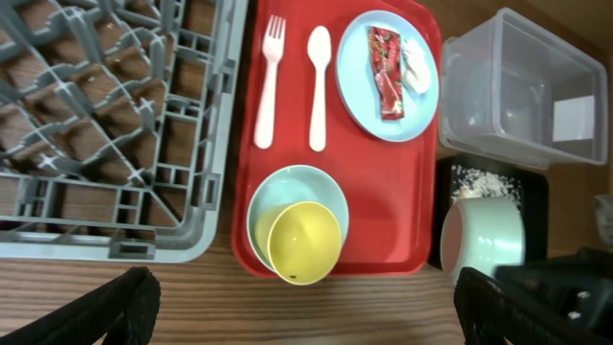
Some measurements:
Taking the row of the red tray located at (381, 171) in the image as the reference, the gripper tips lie below it.
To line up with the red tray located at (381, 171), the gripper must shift right.
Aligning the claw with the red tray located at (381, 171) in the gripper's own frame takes 4 inches to the right and 5 inches down.
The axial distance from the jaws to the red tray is 13 inches.
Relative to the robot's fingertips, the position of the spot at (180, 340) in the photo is lower.
